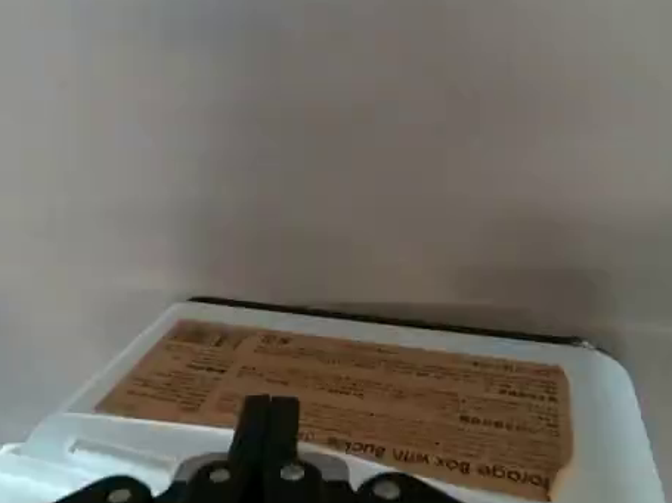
- Check: the brown label at x=340, y=394 nearer than 20 inches to camera? Reply YES or NO.
- YES
- How much distance lies between the surface at x=451, y=134 and the brown label at x=340, y=394, point to point?
- 3.8 inches
- is the surface at x=18, y=105 closer than 8 inches to the camera
Reply YES or NO.
- NO
- Between the surface at x=98, y=365 and the surface at x=437, y=397, which is at greater depth?
- the surface at x=98, y=365
- Which is farther from the spot the photo was taken from, the surface at x=451, y=134 or the surface at x=662, y=435?
- the surface at x=662, y=435
- Where along the depth axis is the surface at x=564, y=297, counting from the camera?
- 8.5 inches
- Judge whether the surface at x=513, y=261 lies more than 5 inches away from the camera. Reply YES or NO.
- YES
- Can you estimate how far the surface at x=18, y=105 is from the surface at x=513, y=261?
- 8.8 inches
